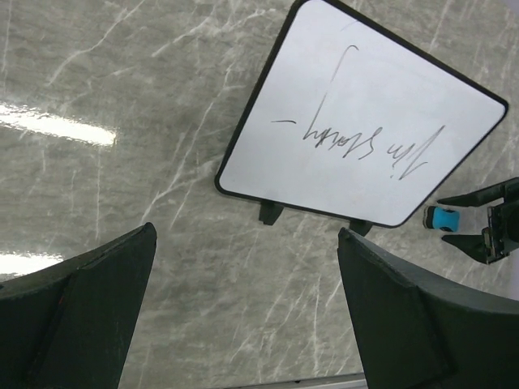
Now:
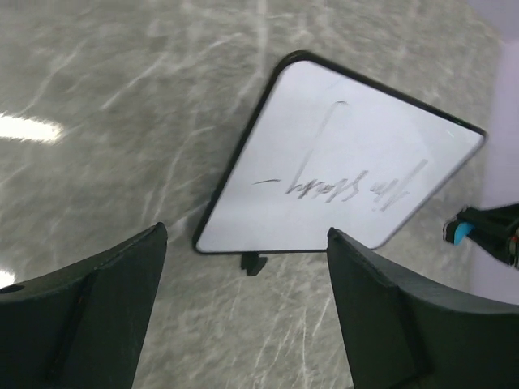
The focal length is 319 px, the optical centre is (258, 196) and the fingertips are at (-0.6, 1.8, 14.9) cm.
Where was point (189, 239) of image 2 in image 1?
[213, 180]
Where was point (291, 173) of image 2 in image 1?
[307, 117]
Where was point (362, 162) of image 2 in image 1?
[376, 117]
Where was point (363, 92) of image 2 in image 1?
[375, 39]
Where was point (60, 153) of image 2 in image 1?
[114, 87]
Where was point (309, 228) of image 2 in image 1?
[325, 186]
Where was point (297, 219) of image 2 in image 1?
[313, 171]
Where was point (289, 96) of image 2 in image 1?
[304, 32]
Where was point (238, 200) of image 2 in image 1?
[258, 137]
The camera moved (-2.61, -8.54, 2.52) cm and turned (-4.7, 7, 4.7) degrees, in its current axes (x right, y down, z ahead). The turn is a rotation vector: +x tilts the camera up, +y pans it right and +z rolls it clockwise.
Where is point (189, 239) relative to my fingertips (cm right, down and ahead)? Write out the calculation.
Same point in image 1: (213, 180)
Lens distortion: small
Corrected for the turn = (213, 180) rotated by (4.7, -7, -4.7) degrees = (170, 158)
Shift in y = 158 − 239 = -81 px
Pixels from centre = 158 − 196 = -38 px
Depth = (focal length × move down − pixels from centre × move ahead) / shift = (319 × (-8.54) − (-38) × 2.52) / (-81) = (-2724.26 − (-95.76)) / (-81) = -2628.5 / (-81) = 32.5 cm
Right of the camera = (x − centre x) × depth / focal length = (189 − 258) × 32.5 / 319 = -7.0 cm
Down from the camera = (y − centre y) × depth / focal length = (239 − 196) × 32.5 / 319 = 4.4 cm
Offset = (right, down, depth) − fingertips = (-7.0, 4.4, 32.5) − (-0.6, 1.8, 14.9) = (-6.4, 2.6, 17.6) cm
Between the fingers? no
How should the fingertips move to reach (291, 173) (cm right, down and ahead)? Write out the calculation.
Same point in image 1: (307, 117)
Lens distortion: small
Corrected for the turn = (307, 117) rotated by (4.7, -7, -4.7) degrees = (261, 87)
Shift in y = 87 − 173 = -86 px
Pixels from centre = 87 − 196 = -109 px
Depth = (focal length × move down − pixels from centre × move ahead) / shift = (319 × (-8.54) − (-109) × 2.52) / (-86) = (-2724.26 − (-274.68)) / (-86) = -2449.58 / (-86) = 28.5 cm
Right of the camera = (x − centre x) × depth / focal length = (291 − 258) × 28.5 / 319 = 2.9 cm
Down from the camera = (y − centre y) × depth / focal length = (173 − 196) × 28.5 / 319 = -2.1 cm
Offset = (right, down, depth) − fingertips = (2.9, -2.1, 28.5) − (-0.6, 1.8, 14.9) = (3.5, -3.9, 13.6) cm
Between the fingers? no
